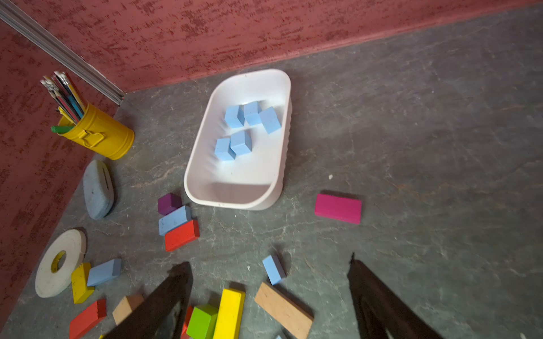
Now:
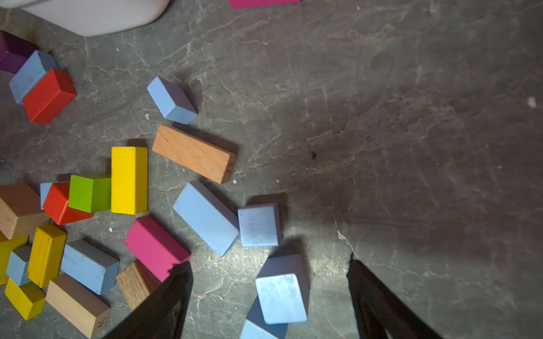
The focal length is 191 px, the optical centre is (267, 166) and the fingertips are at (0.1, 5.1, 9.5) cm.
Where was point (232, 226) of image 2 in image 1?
out of view
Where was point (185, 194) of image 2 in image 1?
out of view
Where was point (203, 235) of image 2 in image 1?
out of view
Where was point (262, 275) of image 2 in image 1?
out of view
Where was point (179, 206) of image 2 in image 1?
out of view
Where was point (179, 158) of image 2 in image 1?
[273, 312]
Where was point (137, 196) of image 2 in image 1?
[235, 335]
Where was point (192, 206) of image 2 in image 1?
out of view
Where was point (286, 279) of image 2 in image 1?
out of view
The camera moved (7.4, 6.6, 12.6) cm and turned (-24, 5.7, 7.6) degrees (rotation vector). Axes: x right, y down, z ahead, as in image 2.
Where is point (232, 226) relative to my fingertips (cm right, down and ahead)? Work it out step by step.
Same point in image 1: out of view, so can't triangulate
Depth by eye: about 15.2 cm
Right of the camera: about -2.8 cm
Down from the camera: about 4.5 cm
Offset = (right, down, depth) - fingertips = (-2.8, 4.5, 15.2) - (0.1, 5.1, 9.5) = (-2.9, -0.6, 5.7) cm
Between the fingers? no
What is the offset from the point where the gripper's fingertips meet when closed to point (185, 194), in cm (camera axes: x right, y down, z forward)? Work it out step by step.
Same point in image 1: out of view, so can't triangulate
Depth by eye: about 16.3 cm
Right of the camera = (x - centre x) * depth / focal length = (185 - 267) * 16.3 / 191 = -7.0 cm
Down from the camera = (y - centre y) * depth / focal length = (194 - 166) * 16.3 / 191 = 2.4 cm
Offset = (right, down, depth) - fingertips = (-7.0, 2.4, 16.3) - (0.1, 5.1, 9.5) = (-7.1, -2.7, 6.8) cm
Between the fingers? no
